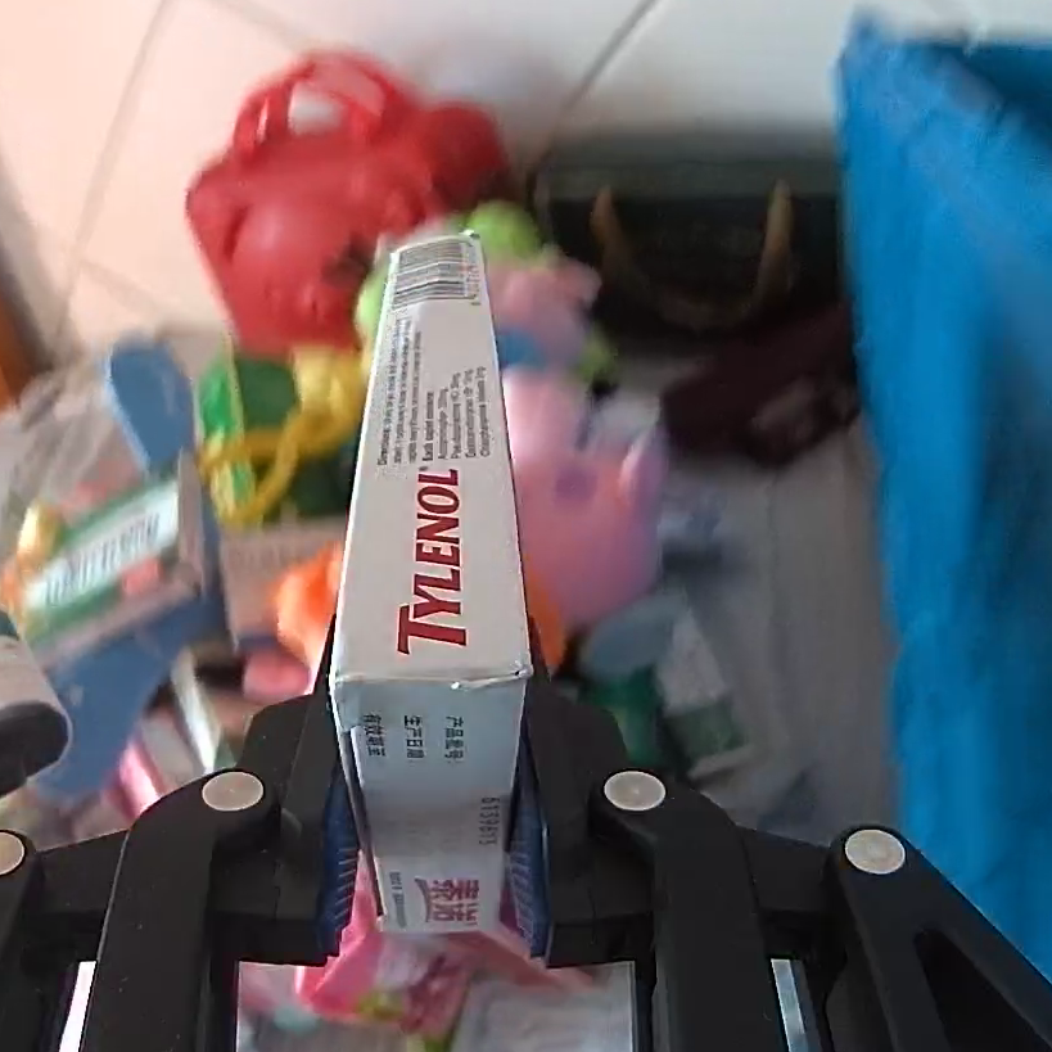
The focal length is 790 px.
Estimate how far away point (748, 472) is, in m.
0.521
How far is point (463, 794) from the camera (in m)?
0.086
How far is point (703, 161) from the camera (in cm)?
56.8
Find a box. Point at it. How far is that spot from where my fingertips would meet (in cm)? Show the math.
Where the fingertips would meet: pixel (442, 647), depth ≈ 12.9 cm
Box: pixel (430, 618), depth ≈ 8.2 cm
Forward = object depth − fingertip depth = 8.2 − 12.9 = -4.7 cm
Right of the fingertips ≈ -0.2 cm
Down from the fingertips ≈ -1.6 cm
Distance = √(forward² + right² + down²) = √((-4.7)² + (-0.2)² + (-1.6)²) = 5.0 cm
